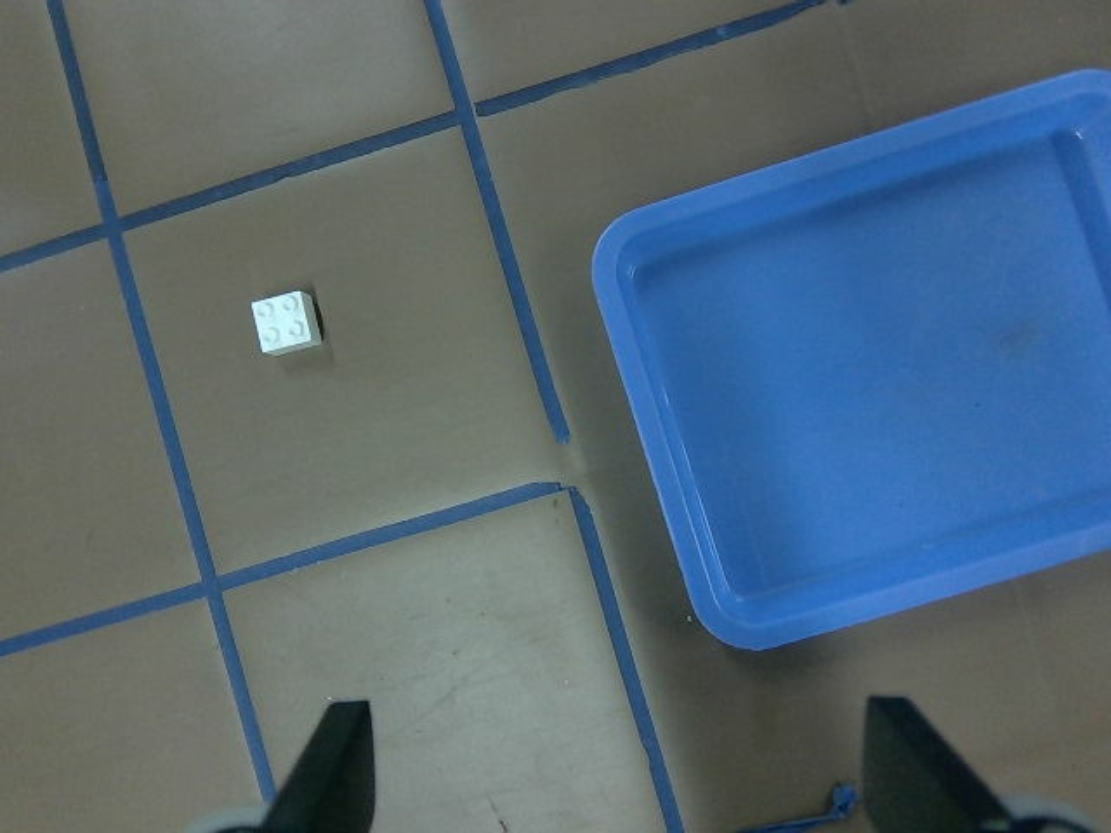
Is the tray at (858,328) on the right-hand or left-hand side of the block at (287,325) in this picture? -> right
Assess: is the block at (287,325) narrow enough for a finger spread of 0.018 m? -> no
